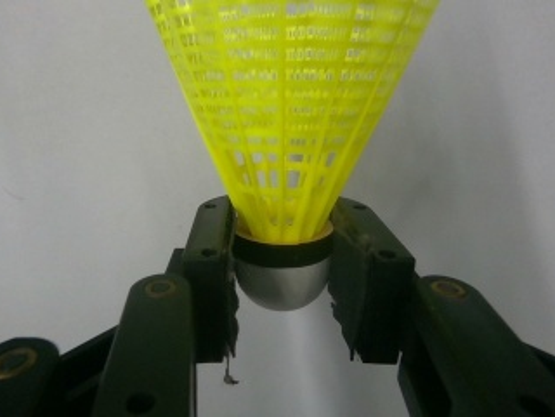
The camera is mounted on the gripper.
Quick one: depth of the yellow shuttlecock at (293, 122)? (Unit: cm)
I'd estimate 7.3 cm.
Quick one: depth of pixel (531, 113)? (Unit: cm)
I'd estimate 16.2 cm.
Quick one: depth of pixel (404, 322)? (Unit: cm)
I'd estimate 7.9 cm.
